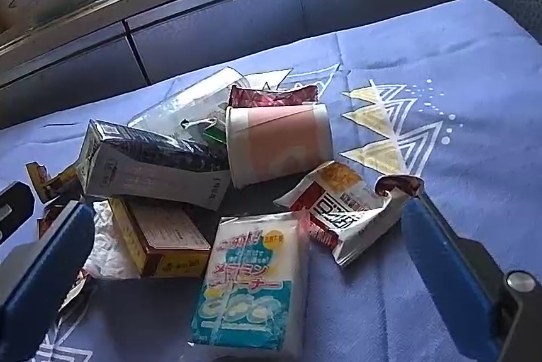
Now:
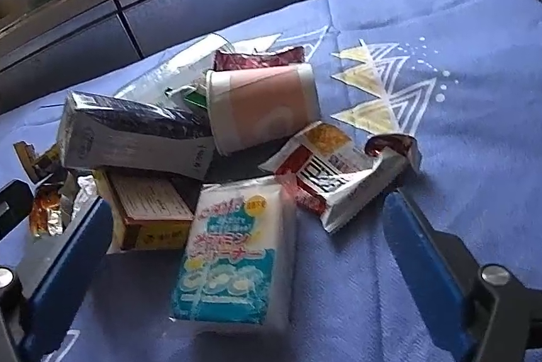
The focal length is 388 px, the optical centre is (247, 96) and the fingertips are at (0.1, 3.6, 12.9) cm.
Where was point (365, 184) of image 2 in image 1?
[375, 222]
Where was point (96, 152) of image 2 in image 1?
[117, 182]
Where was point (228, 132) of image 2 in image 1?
[244, 167]
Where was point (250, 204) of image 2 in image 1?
[268, 238]
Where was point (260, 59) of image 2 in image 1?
[275, 96]
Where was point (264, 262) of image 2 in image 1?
[281, 293]
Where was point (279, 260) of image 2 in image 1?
[295, 291]
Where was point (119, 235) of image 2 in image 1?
[139, 262]
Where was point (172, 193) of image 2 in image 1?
[188, 223]
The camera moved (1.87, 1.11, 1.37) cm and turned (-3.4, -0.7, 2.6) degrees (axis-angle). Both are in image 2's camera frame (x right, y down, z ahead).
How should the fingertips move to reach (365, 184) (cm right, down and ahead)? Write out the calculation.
In image 1: (375, 222)
Lens distortion: too large to triangulate
Depth ~ 23.5 cm
Right of the camera ~ 7.6 cm
Down from the camera ~ 5.6 cm
Offset = (right, down, depth) - fingertips = (7.6, 5.6, 23.5) - (0.1, 3.6, 12.9) = (7.5, 2.0, 10.6) cm
If I closed now, would that point be between the fingertips? no
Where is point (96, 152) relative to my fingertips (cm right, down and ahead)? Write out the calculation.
In image 1: (117, 182)
Lens distortion: too large to triangulate
Depth ~ 25.3 cm
Right of the camera ~ -10.5 cm
Down from the camera ~ 3.9 cm
Offset = (right, down, depth) - fingertips = (-10.5, 3.9, 25.3) - (0.1, 3.6, 12.9) = (-10.6, 0.3, 12.4) cm
If I closed now, would that point be between the fingertips? no
